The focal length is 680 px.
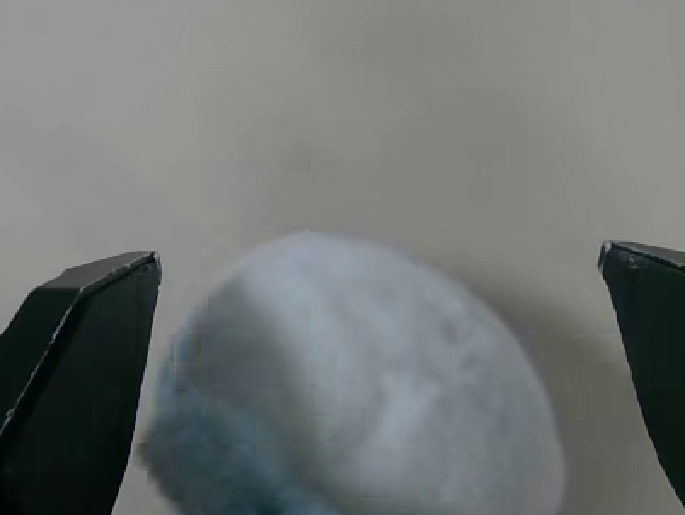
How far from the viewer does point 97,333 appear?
0.077m

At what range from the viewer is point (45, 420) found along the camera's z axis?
0.065 meters

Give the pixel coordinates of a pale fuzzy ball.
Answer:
(362, 387)

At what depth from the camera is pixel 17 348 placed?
0.068 meters

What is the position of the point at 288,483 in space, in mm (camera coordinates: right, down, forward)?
(-7, 30, 92)

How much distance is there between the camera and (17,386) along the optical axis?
63mm

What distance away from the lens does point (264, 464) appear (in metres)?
0.094

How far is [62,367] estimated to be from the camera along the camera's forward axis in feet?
0.222

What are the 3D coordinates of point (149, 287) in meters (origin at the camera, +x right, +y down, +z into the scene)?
(-0.028, 0.004, 0.098)

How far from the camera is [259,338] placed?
0.342ft

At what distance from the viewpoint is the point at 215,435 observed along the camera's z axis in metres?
0.094
